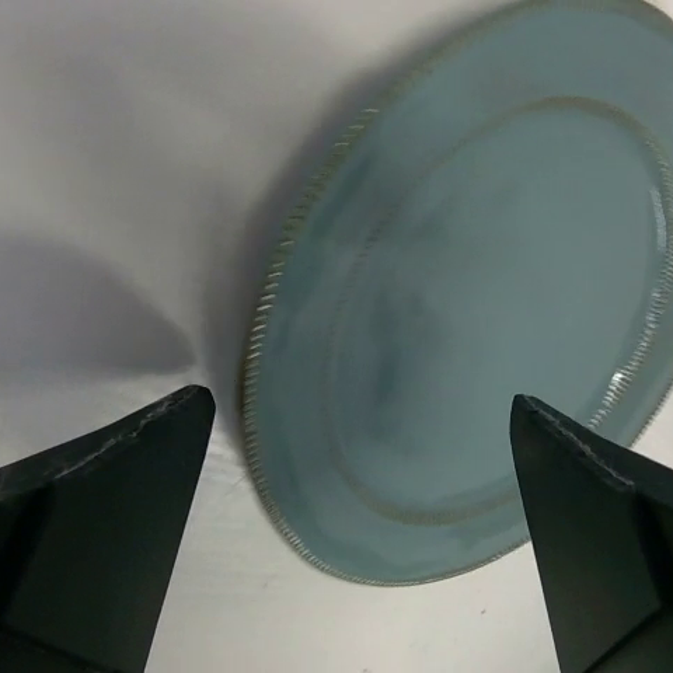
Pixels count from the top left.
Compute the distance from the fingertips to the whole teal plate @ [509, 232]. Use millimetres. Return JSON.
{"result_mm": 88}
